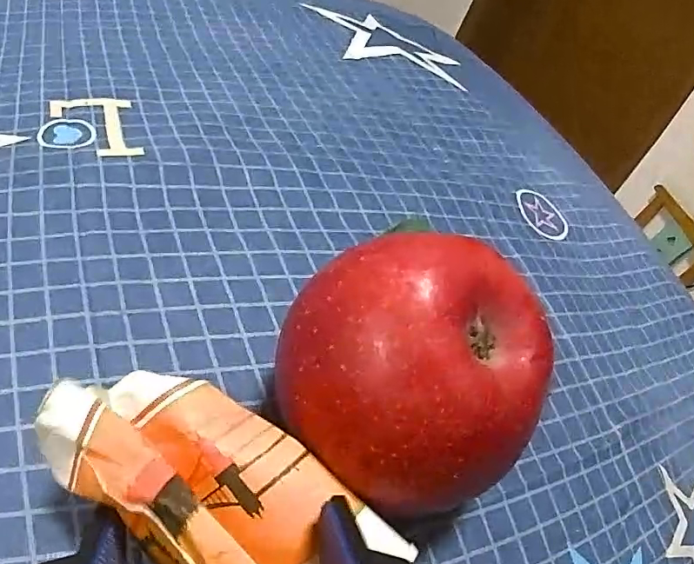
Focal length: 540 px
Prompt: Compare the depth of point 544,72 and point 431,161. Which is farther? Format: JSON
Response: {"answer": "point 544,72"}

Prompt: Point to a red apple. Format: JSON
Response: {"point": [410, 370]}

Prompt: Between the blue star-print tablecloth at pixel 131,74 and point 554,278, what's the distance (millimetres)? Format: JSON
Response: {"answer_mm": 250}

